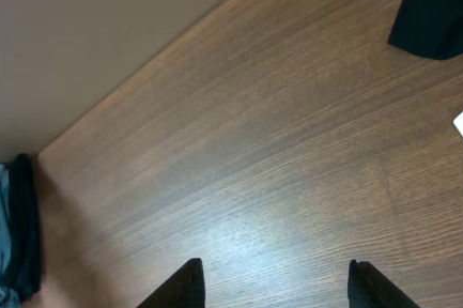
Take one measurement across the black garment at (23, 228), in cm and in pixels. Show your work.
Real size ≈ 25.9 cm
Endpoints: (19, 296), (29, 157)
Apparent size = √((29 − 19)² + (296 − 157)²) = 139 px
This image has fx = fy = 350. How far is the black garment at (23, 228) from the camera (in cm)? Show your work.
Distance from the camera = focal length × real size / apparent size = 350 × 25.9 / 139 = 65.2 cm
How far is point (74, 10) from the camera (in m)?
0.405
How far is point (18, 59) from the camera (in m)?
0.447
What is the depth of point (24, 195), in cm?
65.5
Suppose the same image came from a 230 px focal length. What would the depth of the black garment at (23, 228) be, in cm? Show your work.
Distance from the camera = focal length × real size / apparent size = 230 × 25.9 / 139 = 42.9 cm
